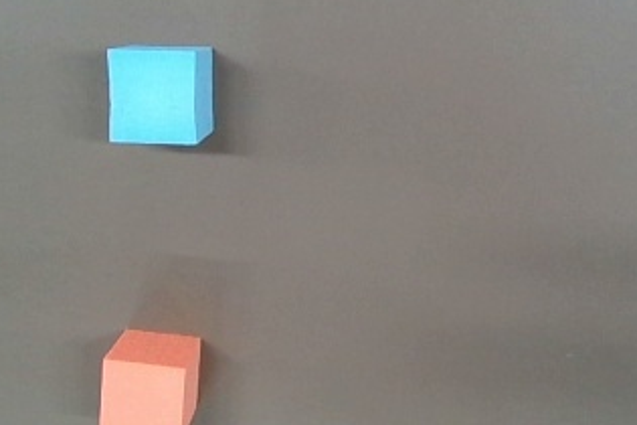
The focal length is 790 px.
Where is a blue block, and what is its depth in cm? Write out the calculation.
Location: (160, 88)
Opposite edges: (110, 96), (211, 96)
Size in pixels = 211 - 110 = 101 px
Real size ≈ 6.6 cm
Depth = focal length · real size / size in pixels = 790 · 6.6 / 101 = 51.6 cm
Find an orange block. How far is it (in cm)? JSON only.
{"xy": [150, 367], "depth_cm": 56.7}
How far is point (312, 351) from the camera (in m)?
0.622
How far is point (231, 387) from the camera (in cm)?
62.9
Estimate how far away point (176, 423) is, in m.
0.575
